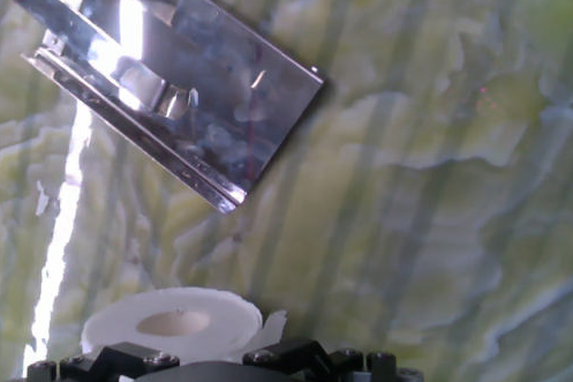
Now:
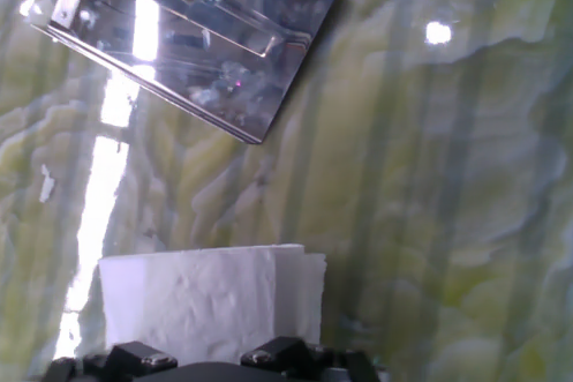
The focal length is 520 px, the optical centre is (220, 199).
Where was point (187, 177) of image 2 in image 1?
[171, 220]
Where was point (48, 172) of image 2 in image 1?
[43, 189]
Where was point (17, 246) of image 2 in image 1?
[17, 248]
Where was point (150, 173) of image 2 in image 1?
[137, 209]
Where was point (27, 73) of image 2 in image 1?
[19, 87]
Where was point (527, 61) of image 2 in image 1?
[487, 182]
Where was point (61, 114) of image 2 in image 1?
[54, 137]
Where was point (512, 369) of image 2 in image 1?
out of view
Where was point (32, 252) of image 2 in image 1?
[31, 256]
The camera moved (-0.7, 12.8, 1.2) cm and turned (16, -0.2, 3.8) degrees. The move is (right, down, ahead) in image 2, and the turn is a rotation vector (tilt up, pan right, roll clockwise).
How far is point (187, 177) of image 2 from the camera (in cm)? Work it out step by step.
Match in image 1: (171, 220)
Lens distortion: small
Corrected for the turn = (171, 220) rotated by (-16, 0.2, -3.8) degrees = (177, 374)
Parallax in y = 374 - 177 = 197 px
Pixels from centre = 374 - 199 = 175 px
Depth = (focal length × move down - pixels from centre × move ahead) / parallax = (520 × 12.8 - 175 × 1.2) / 197 = (6656 - 210) / 197 = 6446 / 197 = 32.7 cm
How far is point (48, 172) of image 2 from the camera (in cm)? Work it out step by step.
Match in image 1: (43, 189)
Lens distortion: small
Corrected for the turn = (43, 189) rotated by (-16, 0.2, -3.8) degrees = (43, 350)
Parallax in y = 350 - 172 = 178 px
Pixels from centre = 350 - 199 = 151 px
Depth = (focal length × move down - pixels from centre × move ahead) / parallax = (520 × 12.8 - 151 × 1.2) / 178 = (6656 - 181.2) / 178 = 6474.8 / 178 = 36.4 cm
